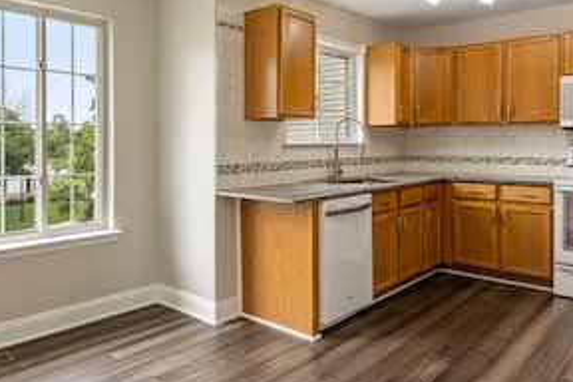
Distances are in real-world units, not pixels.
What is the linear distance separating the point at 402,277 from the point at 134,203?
236 cm

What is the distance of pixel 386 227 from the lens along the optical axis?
4333mm

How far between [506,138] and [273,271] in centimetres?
310

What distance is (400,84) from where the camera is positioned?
5152mm

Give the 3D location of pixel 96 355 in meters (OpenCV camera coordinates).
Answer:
(-1.16, 0.98, 2.98)

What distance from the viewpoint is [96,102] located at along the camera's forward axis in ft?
11.7

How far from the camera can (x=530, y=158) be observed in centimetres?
534

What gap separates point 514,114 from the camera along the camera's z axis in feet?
16.7

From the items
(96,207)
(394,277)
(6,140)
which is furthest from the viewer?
(394,277)

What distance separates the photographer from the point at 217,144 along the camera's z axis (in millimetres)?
3602

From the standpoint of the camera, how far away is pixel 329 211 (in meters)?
3.51

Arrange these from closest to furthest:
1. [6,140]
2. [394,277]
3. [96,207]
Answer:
[6,140]
[96,207]
[394,277]

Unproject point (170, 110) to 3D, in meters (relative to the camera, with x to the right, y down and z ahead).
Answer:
(-0.93, -0.63, 3.85)

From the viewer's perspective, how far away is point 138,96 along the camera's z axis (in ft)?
12.4

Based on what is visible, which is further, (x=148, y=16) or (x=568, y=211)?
(x=568, y=211)

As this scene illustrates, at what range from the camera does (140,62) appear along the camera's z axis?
12.4ft

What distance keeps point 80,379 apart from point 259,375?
3.21 ft

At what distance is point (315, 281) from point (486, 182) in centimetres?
238

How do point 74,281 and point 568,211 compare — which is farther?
point 568,211

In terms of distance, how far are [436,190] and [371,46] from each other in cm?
156

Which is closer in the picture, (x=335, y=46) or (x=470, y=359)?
(x=470, y=359)

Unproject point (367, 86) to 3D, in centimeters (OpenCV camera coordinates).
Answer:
(76, -106, 523)

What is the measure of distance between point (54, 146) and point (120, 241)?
2.85 feet
